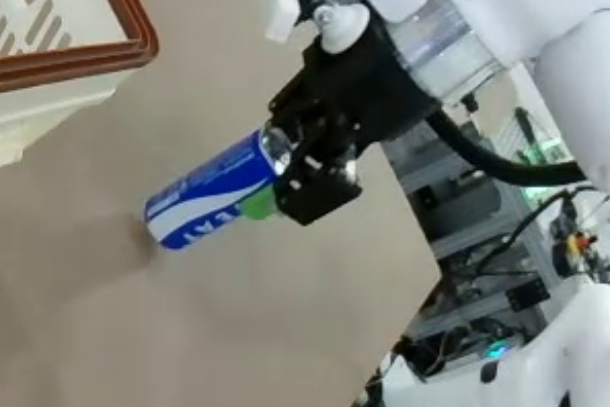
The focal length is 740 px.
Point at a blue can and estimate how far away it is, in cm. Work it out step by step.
Location: (220, 190)
Edge pixels: (205, 165), (238, 217)
Span in pixels = sqrt((238 - 205)**2 + (217 - 165)**2) = 62 px
True span ~ 4.6 cm
Depth = focal length * true span / span in pixels = 740 * 4.6 / 62 = 54.9 cm
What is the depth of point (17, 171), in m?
0.560
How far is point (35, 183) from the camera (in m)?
0.570
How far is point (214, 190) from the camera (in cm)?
54.5
